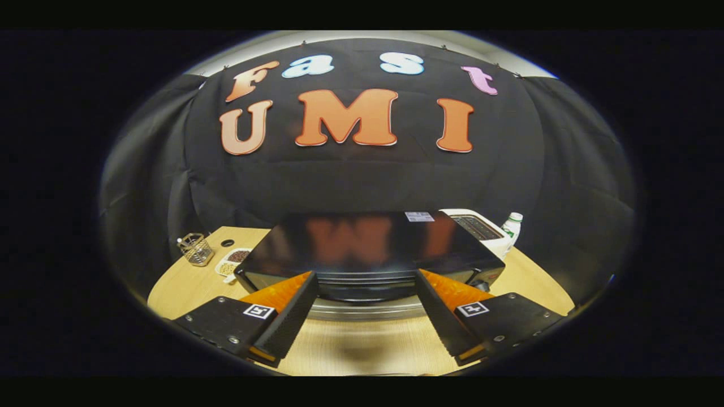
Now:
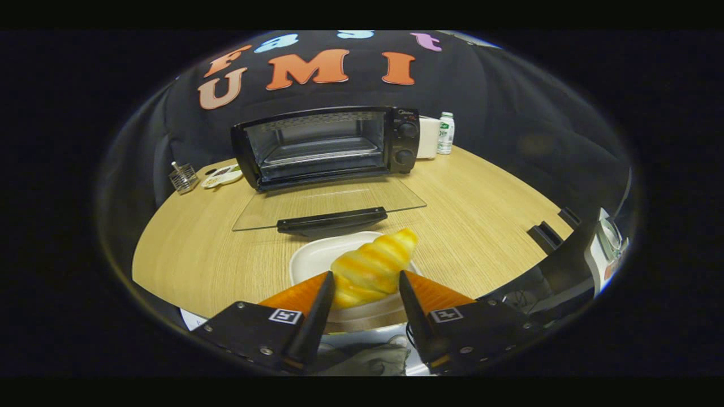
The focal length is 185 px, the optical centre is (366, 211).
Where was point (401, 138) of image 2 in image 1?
hidden
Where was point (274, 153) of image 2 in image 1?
hidden
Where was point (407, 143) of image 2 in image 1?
hidden
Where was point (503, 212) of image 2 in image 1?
out of view
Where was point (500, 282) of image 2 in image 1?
out of view
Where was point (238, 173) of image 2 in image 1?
hidden
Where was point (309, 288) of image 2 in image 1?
moved
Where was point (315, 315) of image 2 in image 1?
on the gripper
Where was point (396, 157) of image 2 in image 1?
hidden
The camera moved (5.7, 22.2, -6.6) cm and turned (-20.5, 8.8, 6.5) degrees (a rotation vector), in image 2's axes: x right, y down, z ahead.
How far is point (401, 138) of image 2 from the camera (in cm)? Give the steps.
Same point in image 1: hidden, so can't triangulate
Estimated depth ~ 33.0 cm
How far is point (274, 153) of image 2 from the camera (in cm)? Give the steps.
Same point in image 1: hidden, so can't triangulate
Estimated depth ~ 38.9 cm
